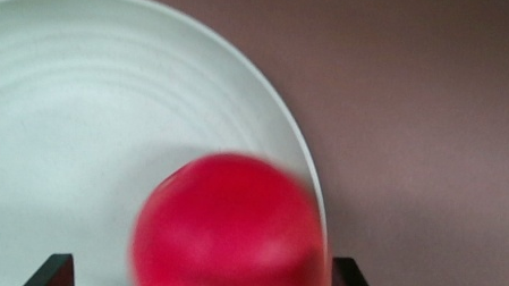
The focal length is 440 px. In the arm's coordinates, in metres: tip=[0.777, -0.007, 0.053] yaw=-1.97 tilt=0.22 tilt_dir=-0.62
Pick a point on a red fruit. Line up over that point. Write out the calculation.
Red fruit: pixel (230, 274)
Spot straight below the gripper: (206, 267)
Gap right in the picture ≈ 0.009 m
Gap up in the picture ≈ 0.000 m
Picture right, in the arm's axes = (cos(yaw), sin(yaw)) = (cos(-1.97), sin(-1.97)) = (-0.389, -0.921)
Picture up, in the arm's axes = (-sin(yaw), cos(yaw)) = (0.921, -0.389)
Move = gap right × picture right + gap up × picture up = 0.009 × (-0.389, -0.921) + 0.000 × (0.921, -0.389) = (-0.004, -0.008) m
Goal = tip + move = (0.777, -0.007) + (-0.004, -0.008) = (0.773, -0.015) m
Length of the move = √((-0.004)² + (-0.008)²) = 0.009 m
Lined up to begin with (within 0.02 m)? 0.009 < 0.02, so yes
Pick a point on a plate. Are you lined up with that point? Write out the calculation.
Plate: pixel (40, 128)
Spot straight below the gripper: (206, 267)
Gap right in the picture ≈ -0.081 m
Gap up in the picture ≈ 0.055 m
Picture right, in the arm's axes = (cos(yaw), sin(yaw)) = (cos(-1.97), sin(-1.97)) = (-0.389, -0.921)
Picture up, in the arm's axes = (-sin(yaw), cos(yaw)) = (0.921, -0.389)
Move = gap right × picture right + gap up × picture up = -0.081 × (-0.389, -0.921) + 0.055 × (0.921, -0.389) = (0.082, 0.053) m
Goal = tip + move = (0.777, -0.007) + (0.082, 0.053) = (0.859, 0.046) m
Length of the move = √(0.082² + 0.053²) = 0.098 m
Lined up (within 0.02 m)? 0.098 ≥ 0.02, so no
